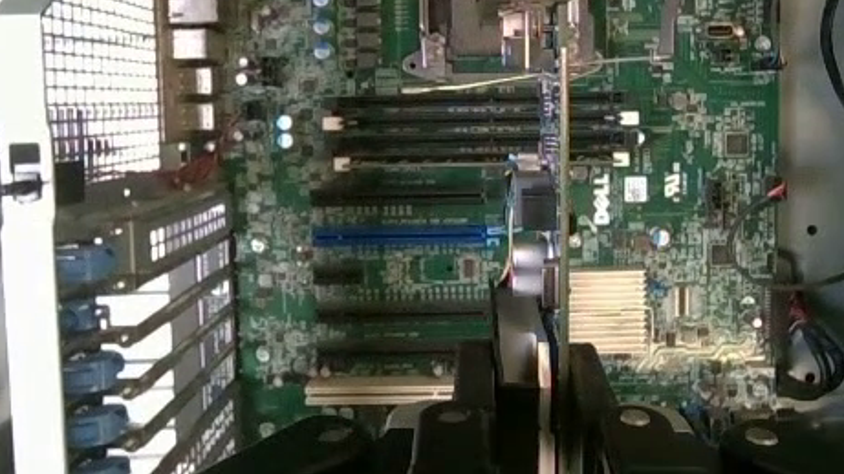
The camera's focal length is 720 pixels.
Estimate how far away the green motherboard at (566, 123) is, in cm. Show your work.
Actual span ≈ 27.7 cm
Edge pixels: (233, 135), (777, 117)
Span in the image = √((777 - 233)² + (135 - 117)²) = 544 px
Depth = focal length × actual span / span in the image = 720 × 27.7 / 544 = 36.7 cm
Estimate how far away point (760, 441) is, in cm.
9.9
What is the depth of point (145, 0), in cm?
32.3
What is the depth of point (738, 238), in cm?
37.4
